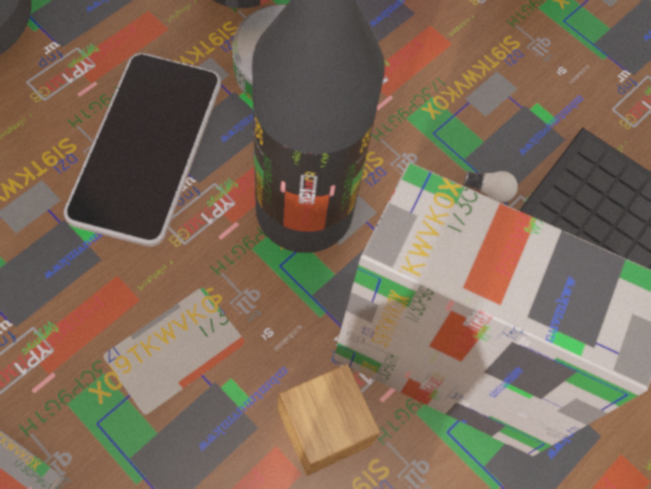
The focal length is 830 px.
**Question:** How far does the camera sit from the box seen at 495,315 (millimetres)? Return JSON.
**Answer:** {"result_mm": 415}

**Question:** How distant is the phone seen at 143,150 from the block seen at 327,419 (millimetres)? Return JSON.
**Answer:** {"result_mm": 259}

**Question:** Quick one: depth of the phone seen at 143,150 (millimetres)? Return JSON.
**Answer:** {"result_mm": 647}

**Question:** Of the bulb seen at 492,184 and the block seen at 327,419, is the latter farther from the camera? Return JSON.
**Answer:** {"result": false}

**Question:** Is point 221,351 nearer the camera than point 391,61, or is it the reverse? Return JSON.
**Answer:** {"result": "point 221,351"}

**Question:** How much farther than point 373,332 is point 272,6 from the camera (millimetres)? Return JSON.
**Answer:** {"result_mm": 166}

